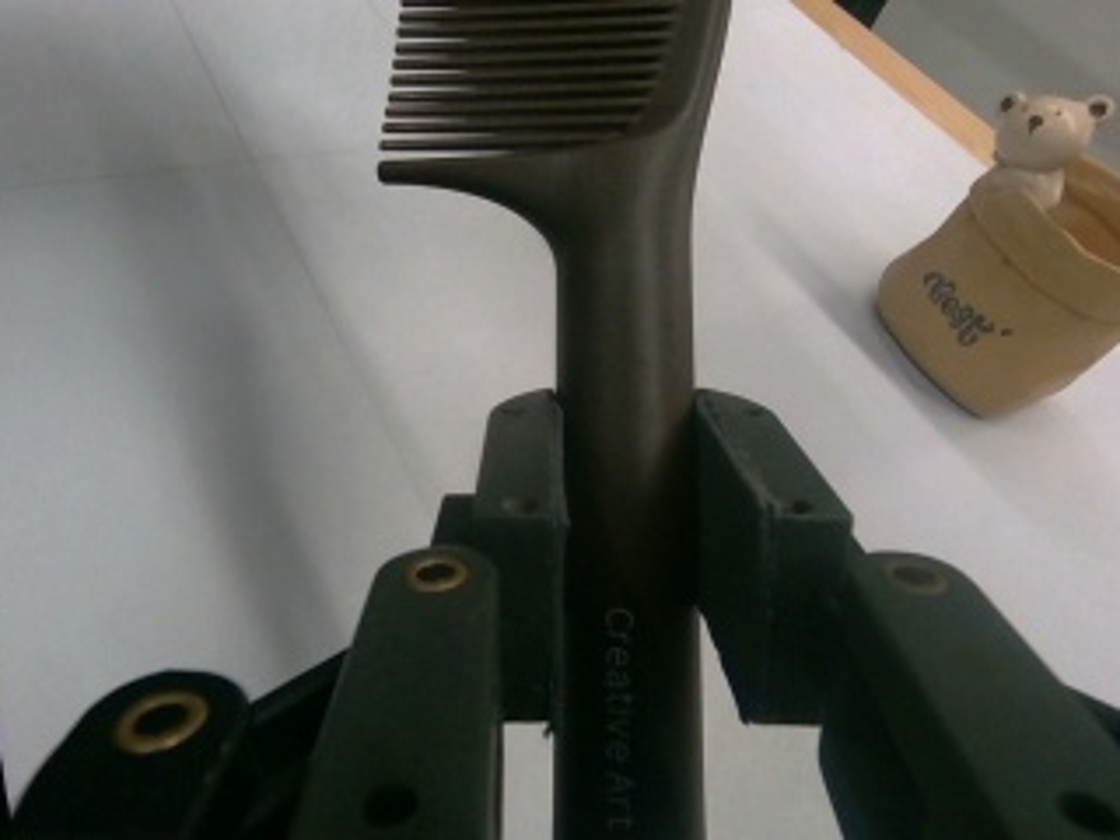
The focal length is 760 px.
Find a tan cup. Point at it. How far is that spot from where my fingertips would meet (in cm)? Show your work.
Where the fingertips would meet: pixel (614, 478), depth: about 11.2 cm
Tan cup: pixel (1023, 288), depth: about 26.3 cm
Ahead = object depth - fingertip depth = 26.3 - 11.2 = 15.1 cm
Right of the fingertips: about 15.5 cm
Down from the fingertips: about -5.5 cm
Straight-line distance = sqrt(ahead^2 + right^2 + down^2) = sqrt(15.1^2 + 15.5^2 + (-5.5)^2) = 22.3 cm
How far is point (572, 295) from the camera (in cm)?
9.2
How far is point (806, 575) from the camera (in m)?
0.073
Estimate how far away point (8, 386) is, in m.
0.212
